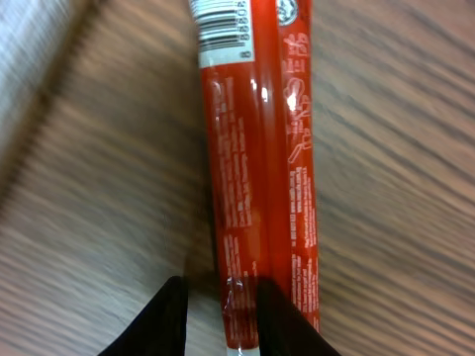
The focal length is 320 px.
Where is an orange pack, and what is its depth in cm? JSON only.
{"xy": [254, 63], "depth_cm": 8.2}
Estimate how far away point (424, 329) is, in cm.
10.4
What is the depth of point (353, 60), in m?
0.091
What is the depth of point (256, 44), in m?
0.081
